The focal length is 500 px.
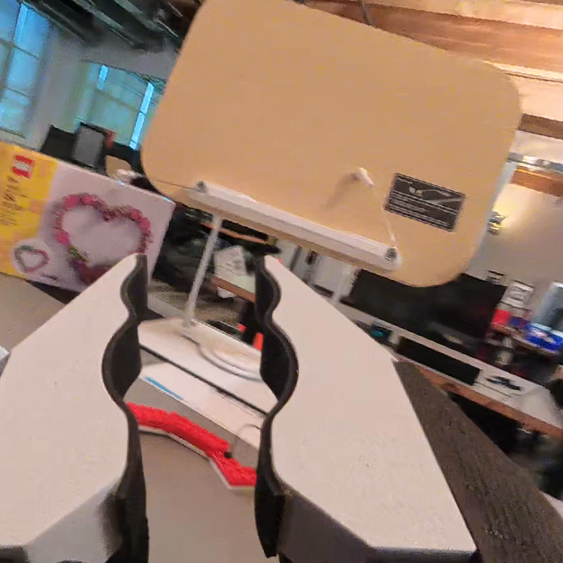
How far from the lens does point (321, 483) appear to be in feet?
0.235

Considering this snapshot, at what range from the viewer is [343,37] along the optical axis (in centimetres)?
54.2

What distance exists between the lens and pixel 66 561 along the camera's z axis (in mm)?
60

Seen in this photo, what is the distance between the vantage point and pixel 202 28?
0.528 metres

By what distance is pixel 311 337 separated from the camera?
10.2 cm
